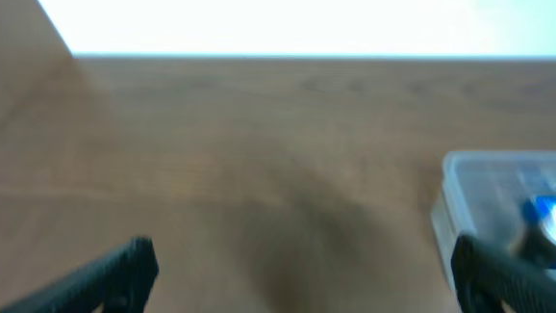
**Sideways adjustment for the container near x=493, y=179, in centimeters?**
23 centimeters to the right.

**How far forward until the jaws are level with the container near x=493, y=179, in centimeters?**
About 23 centimeters.

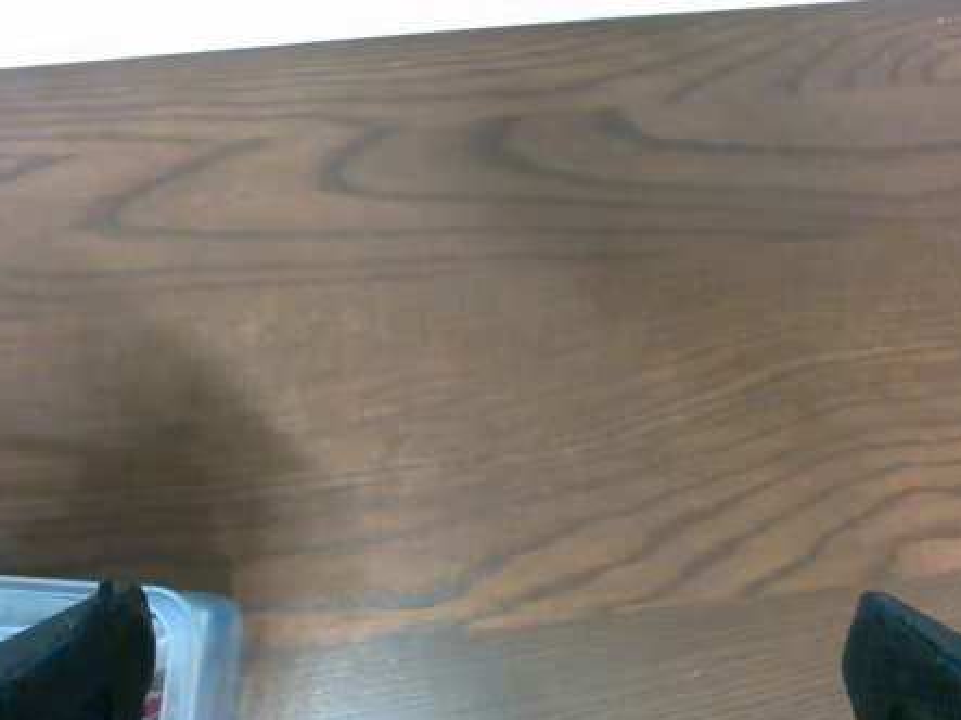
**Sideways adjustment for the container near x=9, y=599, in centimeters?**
22 centimeters to the left.

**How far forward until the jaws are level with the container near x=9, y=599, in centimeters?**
About 18 centimeters.

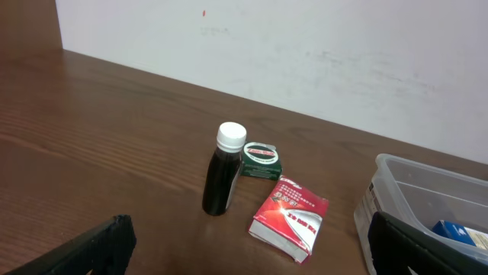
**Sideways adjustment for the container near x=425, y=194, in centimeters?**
24 centimeters to the right.

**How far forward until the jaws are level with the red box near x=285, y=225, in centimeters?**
About 13 centimeters.

